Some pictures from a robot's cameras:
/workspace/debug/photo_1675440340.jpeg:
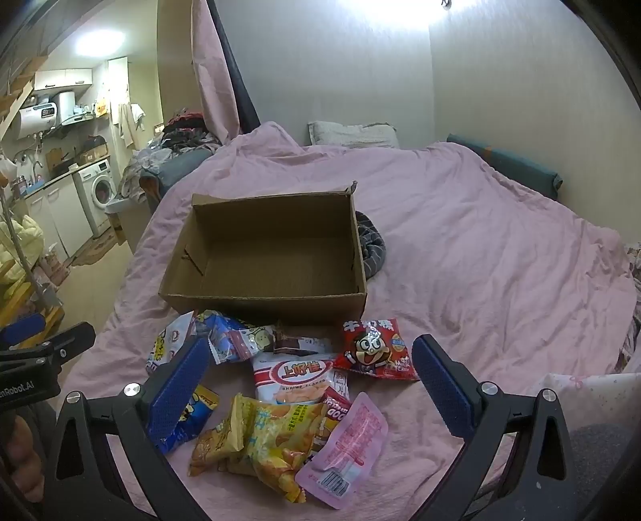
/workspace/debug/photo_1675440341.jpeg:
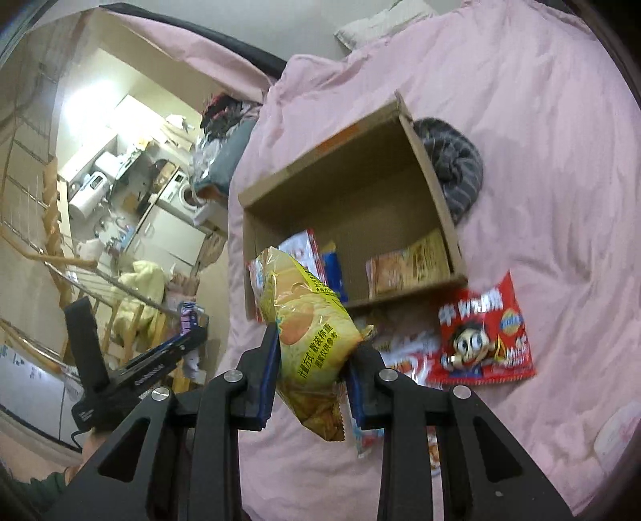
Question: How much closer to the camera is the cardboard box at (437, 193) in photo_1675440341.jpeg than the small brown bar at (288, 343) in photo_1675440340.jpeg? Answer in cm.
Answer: 8.1 centimetres

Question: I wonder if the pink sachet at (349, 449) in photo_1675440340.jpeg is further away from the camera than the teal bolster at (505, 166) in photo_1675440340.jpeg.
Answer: No

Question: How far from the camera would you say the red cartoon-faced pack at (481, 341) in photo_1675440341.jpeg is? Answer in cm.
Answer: 15.9 centimetres

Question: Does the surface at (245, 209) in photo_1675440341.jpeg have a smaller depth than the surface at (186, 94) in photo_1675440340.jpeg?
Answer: Yes

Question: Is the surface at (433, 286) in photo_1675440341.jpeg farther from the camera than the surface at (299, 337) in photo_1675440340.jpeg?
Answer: No

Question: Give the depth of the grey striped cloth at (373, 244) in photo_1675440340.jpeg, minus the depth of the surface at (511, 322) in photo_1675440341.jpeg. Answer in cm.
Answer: 29.4 centimetres

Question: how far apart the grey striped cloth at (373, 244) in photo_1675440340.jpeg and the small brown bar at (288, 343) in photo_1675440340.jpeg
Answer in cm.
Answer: 25.8 centimetres

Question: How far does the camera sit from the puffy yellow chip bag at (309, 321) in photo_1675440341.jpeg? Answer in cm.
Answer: 9.6 centimetres

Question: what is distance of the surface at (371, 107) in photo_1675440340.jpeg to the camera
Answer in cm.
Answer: 147.9 centimetres

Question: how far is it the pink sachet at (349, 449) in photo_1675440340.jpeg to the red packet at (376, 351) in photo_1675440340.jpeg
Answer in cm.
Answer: 11.5 centimetres

